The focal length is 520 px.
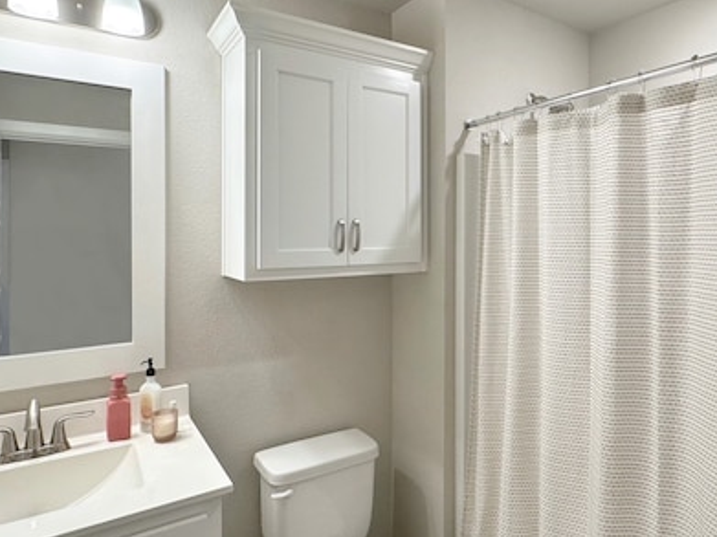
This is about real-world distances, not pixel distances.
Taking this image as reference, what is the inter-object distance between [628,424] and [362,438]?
1.02 meters

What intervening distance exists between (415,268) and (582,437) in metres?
0.86

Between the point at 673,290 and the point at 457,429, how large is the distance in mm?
994

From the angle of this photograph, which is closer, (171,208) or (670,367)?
(670,367)

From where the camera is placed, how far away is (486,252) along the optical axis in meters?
1.79

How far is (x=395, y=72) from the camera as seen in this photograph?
1916mm

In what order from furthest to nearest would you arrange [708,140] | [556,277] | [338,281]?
[338,281] > [556,277] > [708,140]

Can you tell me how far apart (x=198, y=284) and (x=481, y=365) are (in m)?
1.01

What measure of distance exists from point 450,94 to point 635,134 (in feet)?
2.57

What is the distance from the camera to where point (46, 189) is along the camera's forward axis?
1.70 metres

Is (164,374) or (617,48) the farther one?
(617,48)

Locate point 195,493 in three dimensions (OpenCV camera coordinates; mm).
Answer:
(-383, 548, 1285)

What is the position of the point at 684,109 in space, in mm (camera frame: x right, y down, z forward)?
(801, -390, 1213)

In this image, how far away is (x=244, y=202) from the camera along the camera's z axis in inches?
67.6

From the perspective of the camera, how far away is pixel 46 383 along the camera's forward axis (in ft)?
5.46

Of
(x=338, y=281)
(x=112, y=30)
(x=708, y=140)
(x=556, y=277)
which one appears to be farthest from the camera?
(x=338, y=281)

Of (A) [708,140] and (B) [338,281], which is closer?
(A) [708,140]

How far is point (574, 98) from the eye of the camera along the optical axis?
59.5 inches

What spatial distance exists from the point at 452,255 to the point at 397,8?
1.04 m

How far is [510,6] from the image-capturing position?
6.93 feet

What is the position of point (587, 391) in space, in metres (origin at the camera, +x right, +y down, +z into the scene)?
(0.67, 0.36, 1.41)

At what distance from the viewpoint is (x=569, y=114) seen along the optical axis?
151 centimetres

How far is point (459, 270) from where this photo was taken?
196 centimetres
